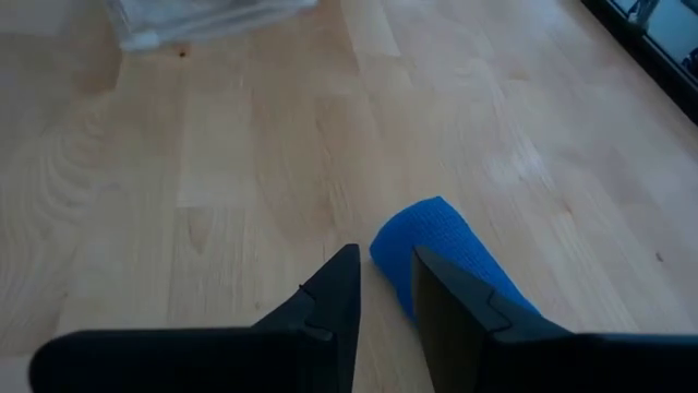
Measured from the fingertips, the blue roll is 6.6 cm away.
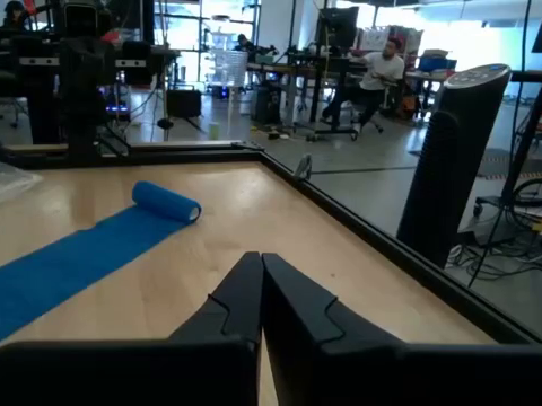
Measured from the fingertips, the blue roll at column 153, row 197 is 42.8 cm away.
